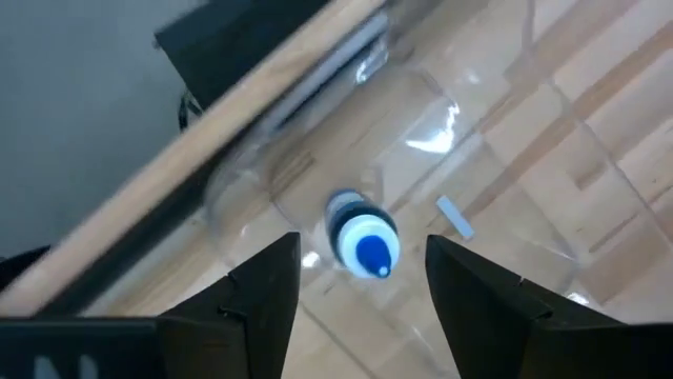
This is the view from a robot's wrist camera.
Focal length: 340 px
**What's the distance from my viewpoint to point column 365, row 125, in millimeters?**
Depth: 248 millimeters.

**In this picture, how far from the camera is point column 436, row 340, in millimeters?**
It's roughly 272 millimeters from the lens.

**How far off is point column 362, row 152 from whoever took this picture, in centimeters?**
Roughly 25.0 centimeters from the viewpoint.

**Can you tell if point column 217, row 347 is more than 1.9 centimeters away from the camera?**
yes

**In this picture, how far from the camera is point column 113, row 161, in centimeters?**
Depth: 98.0 centimeters.

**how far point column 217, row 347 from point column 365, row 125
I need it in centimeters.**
About 21.6 centimeters.

